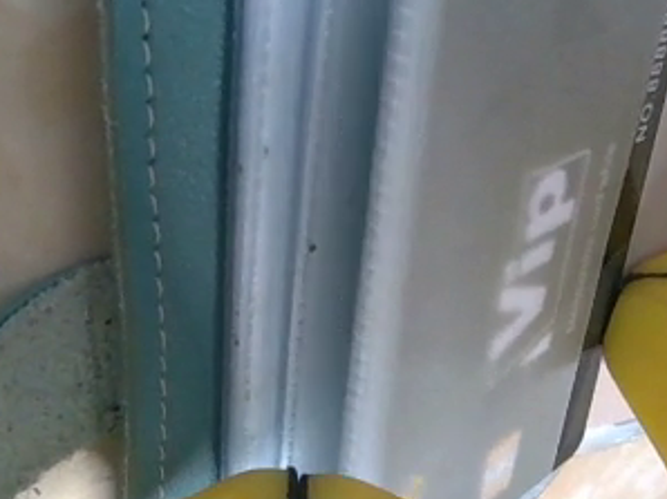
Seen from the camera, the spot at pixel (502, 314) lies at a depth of 11 centimetres.
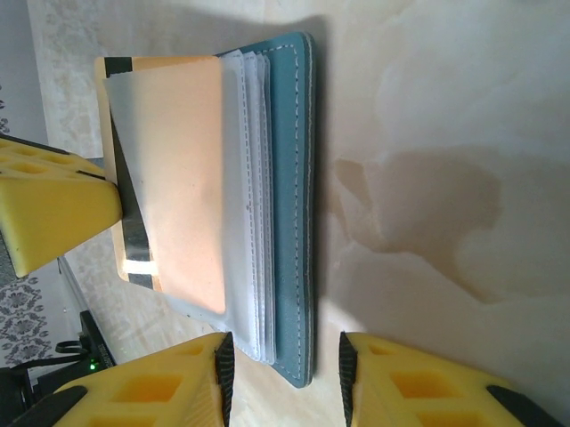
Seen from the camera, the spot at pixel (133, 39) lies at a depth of 18 centimetres.
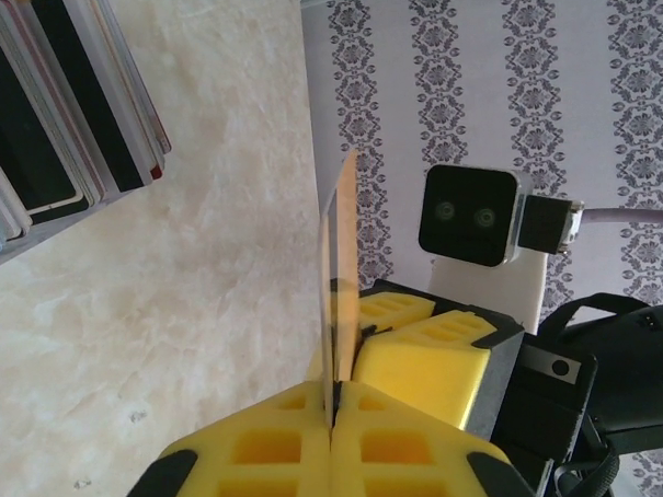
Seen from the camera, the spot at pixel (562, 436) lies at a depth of 16 centimetres.
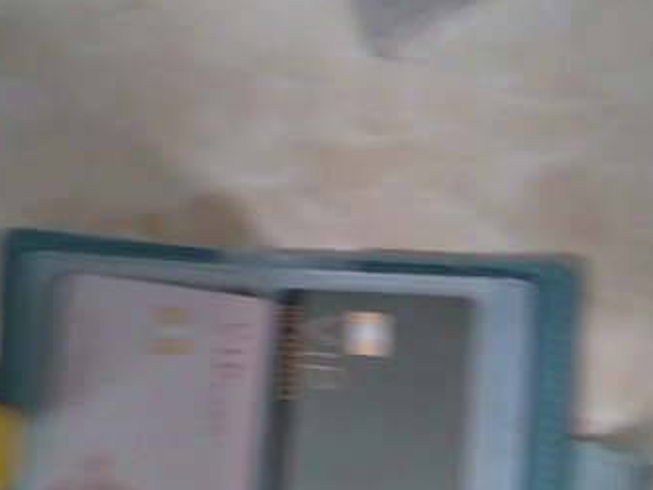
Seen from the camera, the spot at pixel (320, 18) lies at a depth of 22 centimetres.
